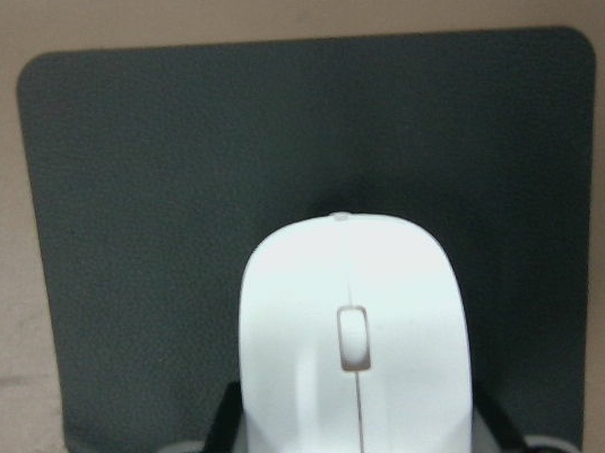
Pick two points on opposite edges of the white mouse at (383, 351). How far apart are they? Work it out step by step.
Actual span ~ 5.8 cm
Edge pixels: (240, 351), (467, 351)
Span in pixels = 467 - 240 = 227 px
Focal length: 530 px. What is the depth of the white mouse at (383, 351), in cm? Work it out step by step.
Depth = focal length * actual span / span in pixels = 530 * 5.8 / 227 = 13.5 cm
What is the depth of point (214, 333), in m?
0.160
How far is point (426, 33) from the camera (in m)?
0.146
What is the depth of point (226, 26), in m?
0.145
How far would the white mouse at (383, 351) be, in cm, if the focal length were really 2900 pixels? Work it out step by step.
Depth = focal length * actual span / span in pixels = 2900 * 5.8 / 227 = 74.1 cm
